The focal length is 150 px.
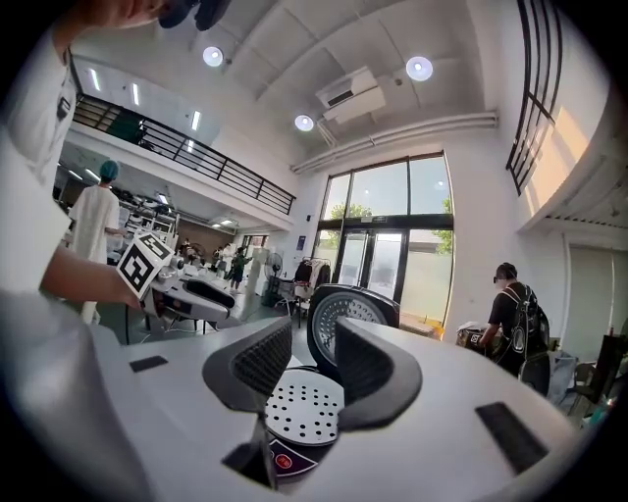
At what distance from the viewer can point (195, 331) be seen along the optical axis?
1585 mm

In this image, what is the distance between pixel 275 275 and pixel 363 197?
337.8 centimetres

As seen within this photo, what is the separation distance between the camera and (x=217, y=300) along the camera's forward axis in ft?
0.824

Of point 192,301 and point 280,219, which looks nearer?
point 192,301

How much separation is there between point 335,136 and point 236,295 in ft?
20.096

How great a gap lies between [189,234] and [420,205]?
29.794 feet

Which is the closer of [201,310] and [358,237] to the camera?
[201,310]

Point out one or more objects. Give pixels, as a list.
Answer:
- plate (299, 406)
- lid (349, 318)

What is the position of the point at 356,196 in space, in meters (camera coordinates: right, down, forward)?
(1.213, -1.398, 4.025)

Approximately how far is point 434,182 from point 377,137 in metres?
1.831

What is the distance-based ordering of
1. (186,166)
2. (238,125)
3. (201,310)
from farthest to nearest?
(238,125) → (186,166) → (201,310)

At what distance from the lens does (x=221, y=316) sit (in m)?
0.182

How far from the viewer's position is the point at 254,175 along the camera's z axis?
422.9cm

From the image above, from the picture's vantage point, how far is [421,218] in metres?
2.705

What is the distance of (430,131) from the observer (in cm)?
240.1

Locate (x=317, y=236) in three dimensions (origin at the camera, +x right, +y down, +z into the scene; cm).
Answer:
(10.8, -27.9, 459.7)

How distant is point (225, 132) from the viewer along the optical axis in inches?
138.29

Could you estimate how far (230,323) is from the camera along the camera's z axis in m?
1.461
